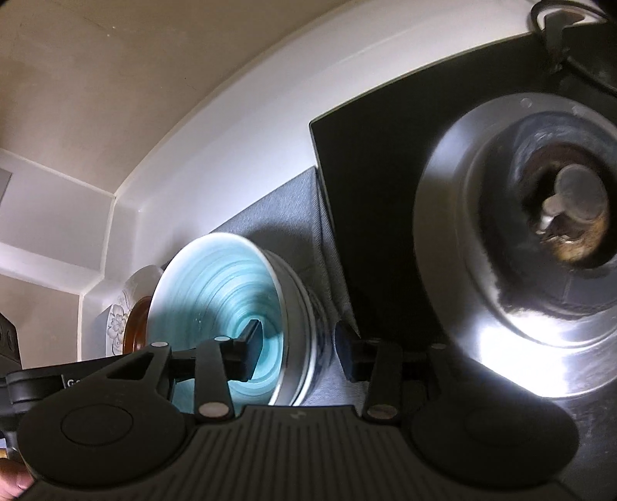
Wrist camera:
(1) How far away does the black gas hob at pixel 378,200 sit from the point where this was shot? No need to be exact. Write numbers in words.
Solution: two hundred one millimetres
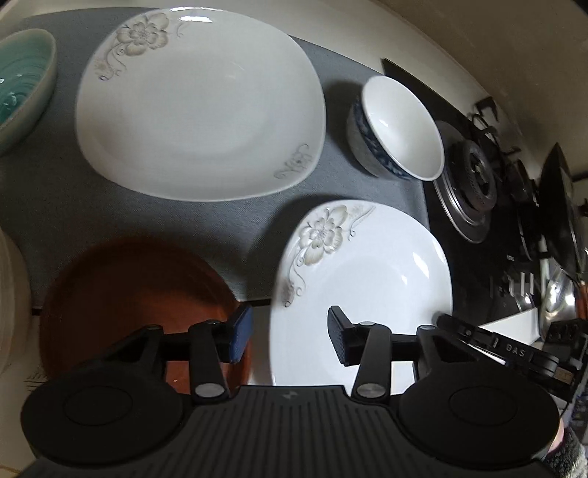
(2) How far away does the larger white flowered plate at pixel 199,107 sit from the point where this was shot? No need to be exact. Write numbers in words.
Solution: one hundred ninety-three millimetres
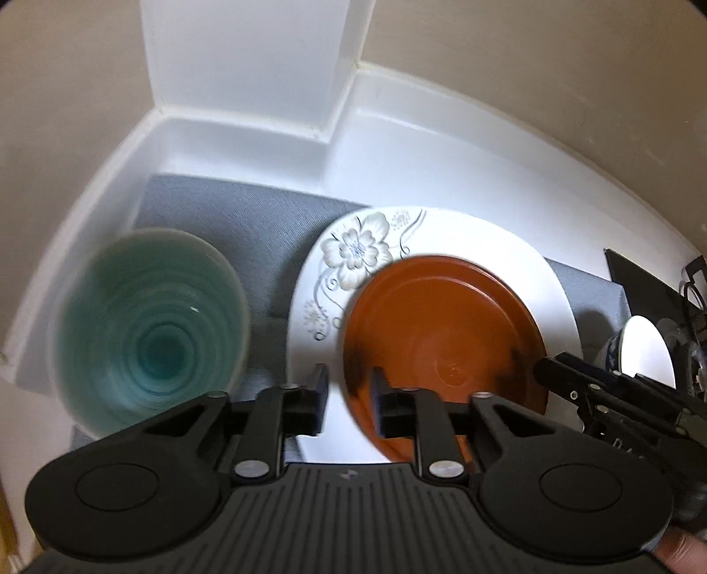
(3) How far away does the brown plate at pixel 442,335 sit from the point where this was shot? No need to be exact. Write numbers in words.
Solution: two hundred millimetres
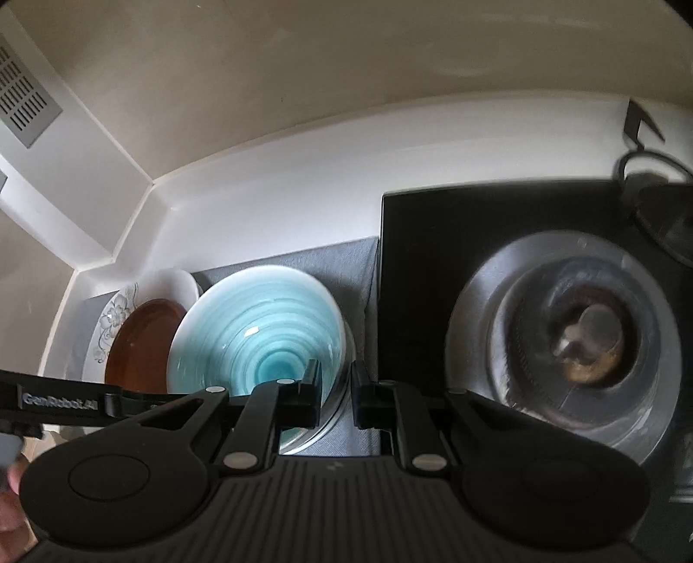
(4) How far away does the black hob at pixel 415,269 sit from the point where this was shot? No need to be exact. Write numbers in words.
Solution: two hundred sixty-seven millimetres
